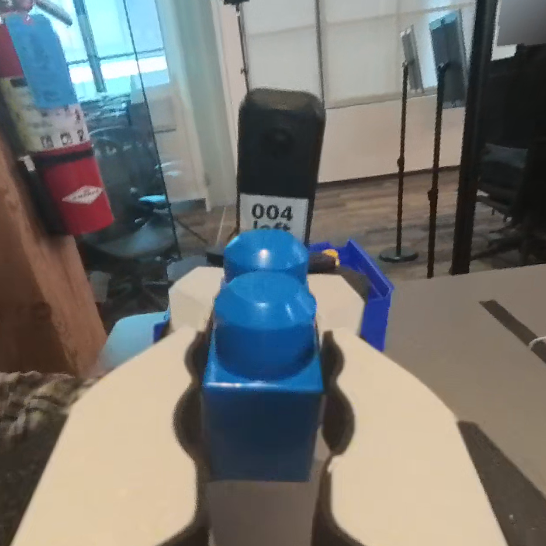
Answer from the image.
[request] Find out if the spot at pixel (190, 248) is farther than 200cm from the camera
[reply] Yes
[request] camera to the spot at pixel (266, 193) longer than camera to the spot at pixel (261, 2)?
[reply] No
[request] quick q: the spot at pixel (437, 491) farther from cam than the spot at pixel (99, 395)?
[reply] No
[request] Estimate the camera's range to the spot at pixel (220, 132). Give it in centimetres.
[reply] 485.4cm
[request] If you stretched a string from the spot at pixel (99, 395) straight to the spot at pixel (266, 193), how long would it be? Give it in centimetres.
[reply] 19.9cm
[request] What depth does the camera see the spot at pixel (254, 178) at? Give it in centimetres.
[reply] 27.5cm
